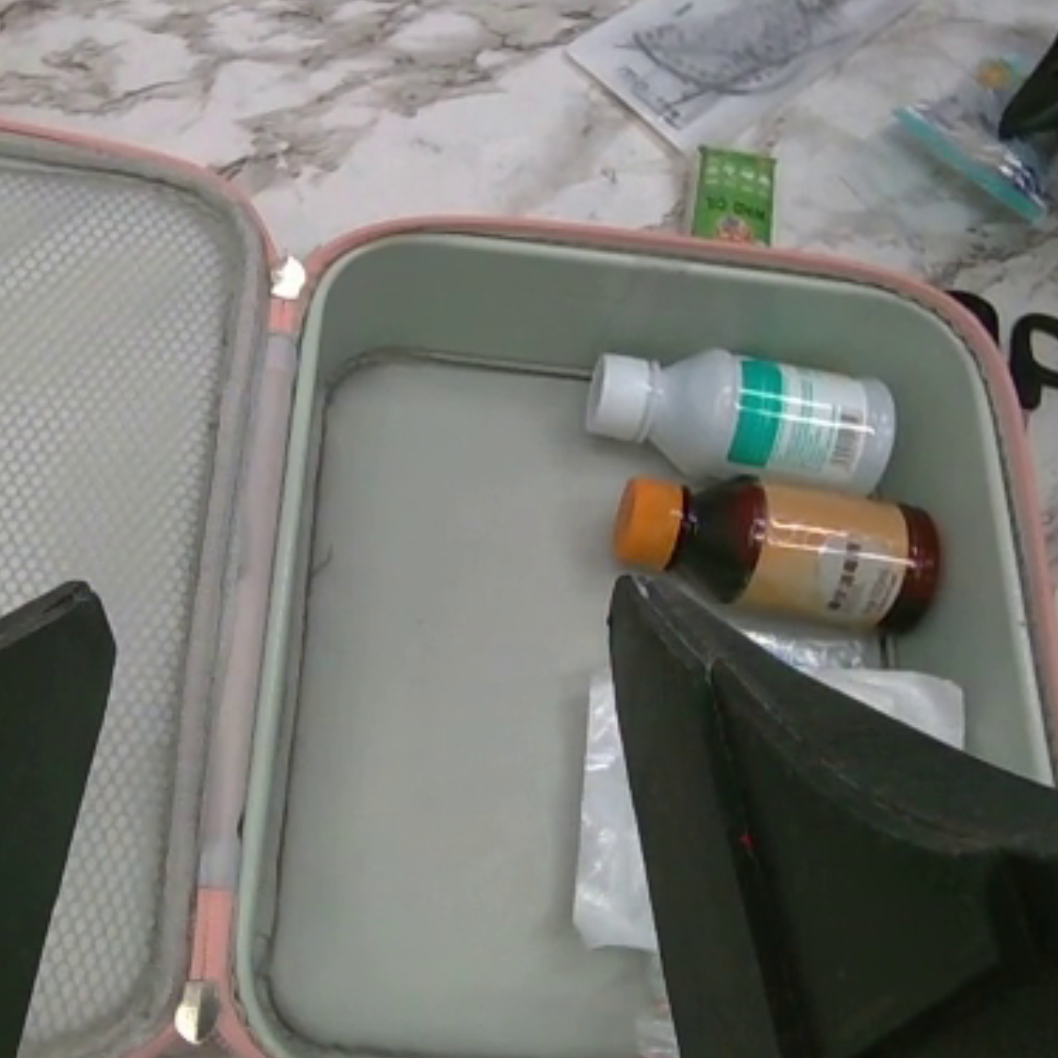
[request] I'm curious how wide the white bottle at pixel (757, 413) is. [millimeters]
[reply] Approximately 41 mm.
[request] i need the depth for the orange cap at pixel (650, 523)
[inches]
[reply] Approximately 14.2 in.
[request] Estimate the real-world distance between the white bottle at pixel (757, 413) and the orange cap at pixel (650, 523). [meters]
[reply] Approximately 0.054 m.
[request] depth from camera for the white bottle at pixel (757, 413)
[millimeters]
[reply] Approximately 370 mm.
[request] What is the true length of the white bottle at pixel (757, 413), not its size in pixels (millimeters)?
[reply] Approximately 104 mm.
